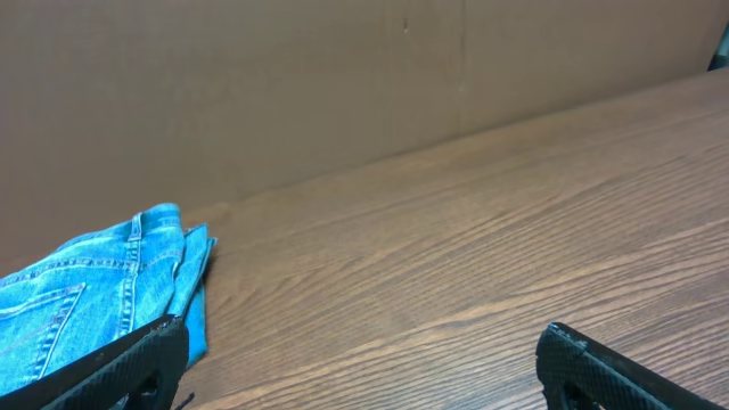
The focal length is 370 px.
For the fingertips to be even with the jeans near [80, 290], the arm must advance twenty centimetres.
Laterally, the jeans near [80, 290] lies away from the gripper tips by twenty-seven centimetres left.
